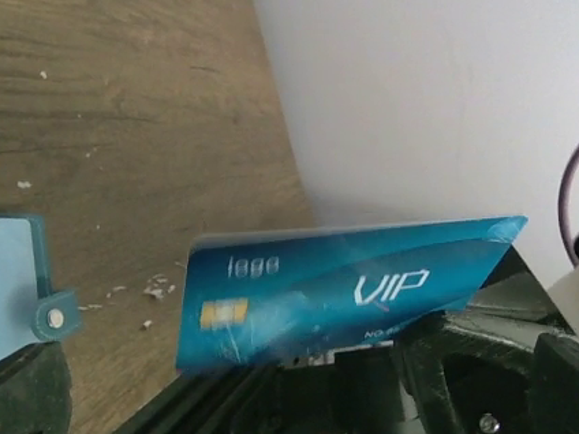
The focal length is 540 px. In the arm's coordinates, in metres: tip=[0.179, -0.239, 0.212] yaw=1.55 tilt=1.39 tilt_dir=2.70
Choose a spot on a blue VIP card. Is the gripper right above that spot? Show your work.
Blue VIP card: at (280, 295)
Where the gripper would land: left of the image
Gap right in the image: about 0.014 m
Gap up in the image: about 0.024 m
Image right, in the arm's axes = (cos(yaw), sin(yaw)) = (cos(1.55), sin(1.55)) = (0.021, 1.000)
Image up, in the arm's axes = (-sin(yaw), cos(yaw)) = (-1.000, 0.021)
Move = gap right * image right + gap up * image up = 0.014 * (0.021, 1.000) + 0.024 * (-1.000, 0.021) = (-0.024, 0.015) m
Target = tip + move = (0.179, -0.239) + (-0.024, 0.015) = (0.155, -0.224) m
Distance to move = sqrt((-0.024)^2 + 0.015^2) = 0.028 m
Lined up (within 0.02 m)? 0.028 >= 0.02, so no
